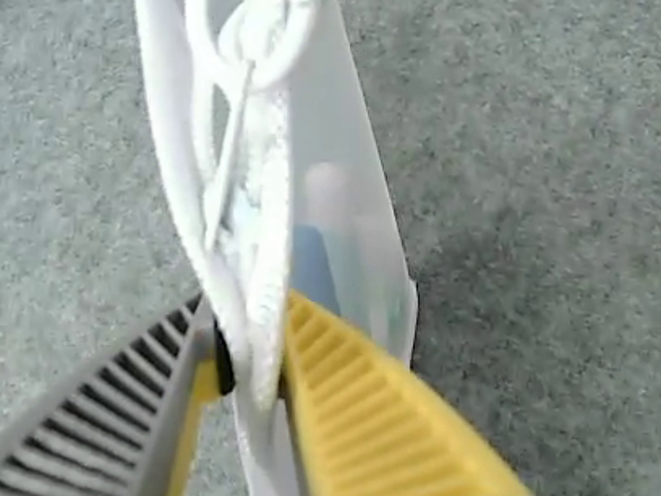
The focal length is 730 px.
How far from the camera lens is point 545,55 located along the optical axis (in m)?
0.352

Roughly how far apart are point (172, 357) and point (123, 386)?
0.011 metres

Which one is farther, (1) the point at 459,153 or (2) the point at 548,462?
(1) the point at 459,153

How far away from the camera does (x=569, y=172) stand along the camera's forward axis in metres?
0.329

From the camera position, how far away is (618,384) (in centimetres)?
29.6

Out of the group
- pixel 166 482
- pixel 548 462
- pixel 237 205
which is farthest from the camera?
pixel 548 462

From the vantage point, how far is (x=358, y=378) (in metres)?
0.111

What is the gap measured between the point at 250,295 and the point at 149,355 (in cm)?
2.0

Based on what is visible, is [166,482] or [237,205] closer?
[166,482]

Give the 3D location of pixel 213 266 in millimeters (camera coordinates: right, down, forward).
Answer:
(-19, 3, 121)

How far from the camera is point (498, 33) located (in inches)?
14.20

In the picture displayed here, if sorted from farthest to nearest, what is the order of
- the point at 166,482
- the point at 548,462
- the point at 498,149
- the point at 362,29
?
the point at 362,29
the point at 498,149
the point at 548,462
the point at 166,482

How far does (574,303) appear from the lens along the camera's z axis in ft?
1.014

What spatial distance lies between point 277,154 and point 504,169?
231 mm

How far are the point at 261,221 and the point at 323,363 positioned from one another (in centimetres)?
2.5

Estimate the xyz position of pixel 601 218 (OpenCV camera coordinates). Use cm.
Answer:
(11.3, -1.3, 32.0)

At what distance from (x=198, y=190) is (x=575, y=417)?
0.218 metres

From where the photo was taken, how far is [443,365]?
308mm

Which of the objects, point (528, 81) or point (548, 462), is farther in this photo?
point (528, 81)

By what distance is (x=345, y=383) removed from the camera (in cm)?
11.1

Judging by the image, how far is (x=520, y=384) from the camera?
0.301 meters

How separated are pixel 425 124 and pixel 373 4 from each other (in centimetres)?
7.8

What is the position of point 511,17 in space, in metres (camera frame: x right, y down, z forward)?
(0.089, -0.113, 0.363)
